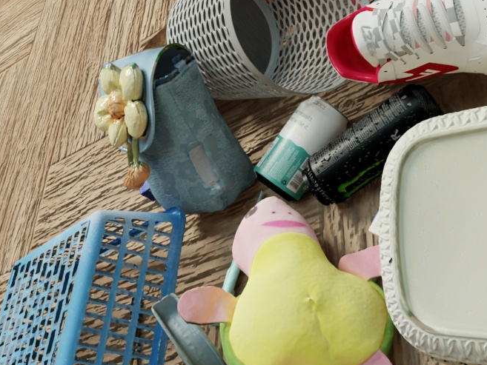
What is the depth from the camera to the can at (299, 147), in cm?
68.0
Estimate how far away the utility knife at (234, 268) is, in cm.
69.0
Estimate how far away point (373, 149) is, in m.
0.598
